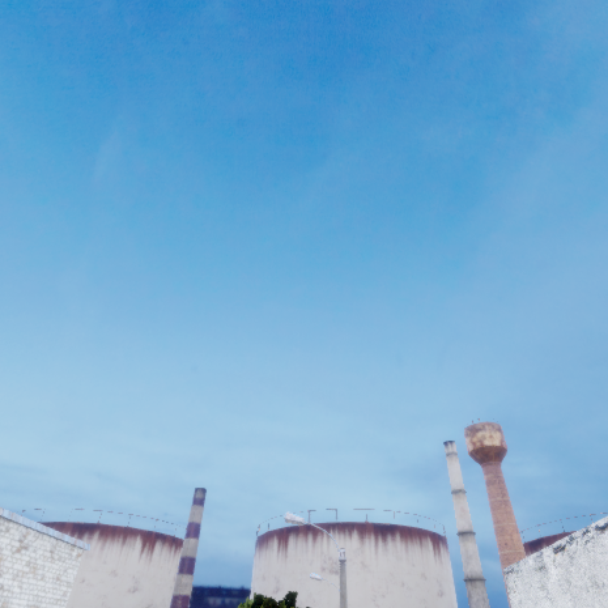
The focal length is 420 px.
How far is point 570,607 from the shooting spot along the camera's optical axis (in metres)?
9.33

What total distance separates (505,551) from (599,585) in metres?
75.8

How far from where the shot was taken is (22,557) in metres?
23.2

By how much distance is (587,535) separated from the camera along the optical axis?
8.74 metres

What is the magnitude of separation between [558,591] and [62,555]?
2894 centimetres

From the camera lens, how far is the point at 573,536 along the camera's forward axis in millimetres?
9294

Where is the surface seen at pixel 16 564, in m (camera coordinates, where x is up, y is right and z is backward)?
(-14.56, -15.82, -22.76)

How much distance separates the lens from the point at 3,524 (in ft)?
72.5

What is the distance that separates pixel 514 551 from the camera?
67.4 meters

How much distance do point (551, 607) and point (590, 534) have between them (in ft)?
10.9

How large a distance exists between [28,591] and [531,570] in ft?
88.2

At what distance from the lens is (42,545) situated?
2480 cm

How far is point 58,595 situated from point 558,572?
97.1ft

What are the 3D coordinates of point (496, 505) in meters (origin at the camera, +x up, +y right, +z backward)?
(-37.38, 35.41, -72.97)

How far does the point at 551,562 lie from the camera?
10275mm

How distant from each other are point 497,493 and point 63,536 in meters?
73.1

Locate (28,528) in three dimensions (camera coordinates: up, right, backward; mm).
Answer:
(-13107, -15762, -23772)

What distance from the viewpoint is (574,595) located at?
9.18 meters
